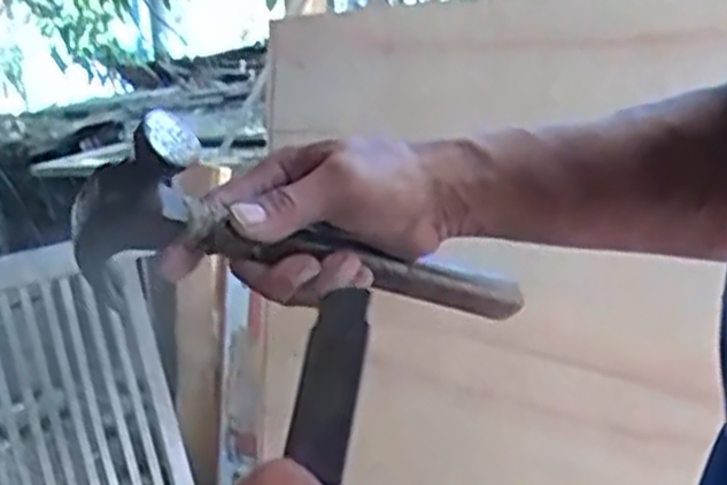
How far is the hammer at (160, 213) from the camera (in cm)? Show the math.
Edges: (135, 129), (512, 316)
Actual size parallel to the image plane ≈ 21.8 cm
Size in the image = √((512 − 135)² + (316 − 129)²) = 421 px
Focal length ≈ 890 px
Distance from the camera = focal length × actual size ÷ size in the image = 890 × 21.8 ÷ 421 = 46.1 cm
